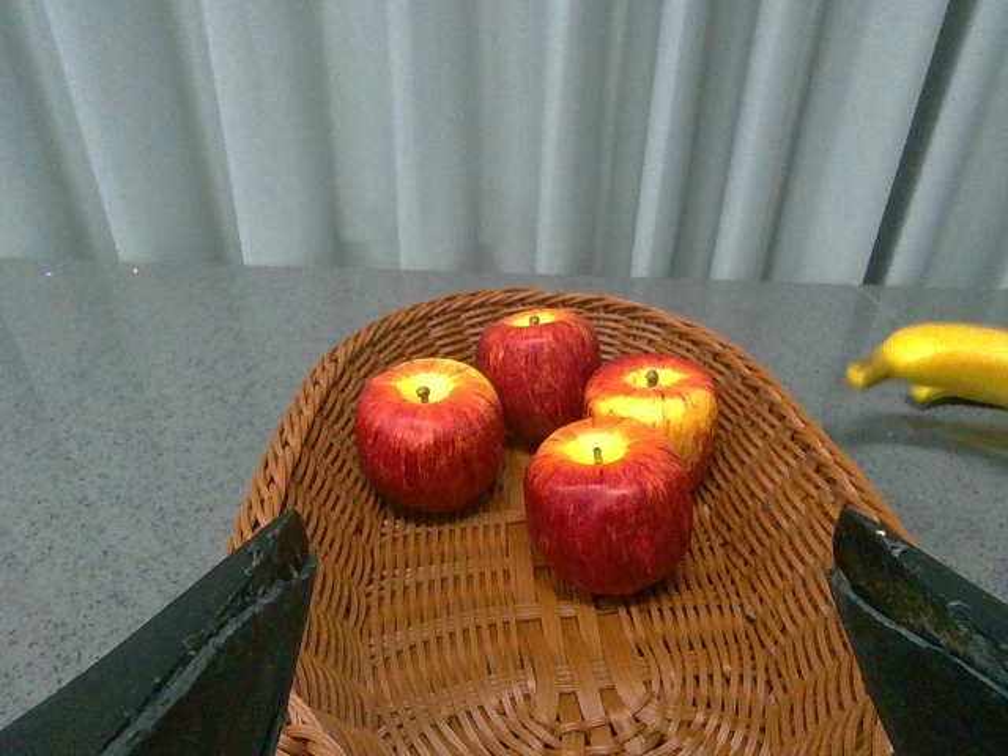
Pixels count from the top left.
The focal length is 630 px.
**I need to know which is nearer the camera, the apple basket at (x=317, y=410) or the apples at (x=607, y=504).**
the apples

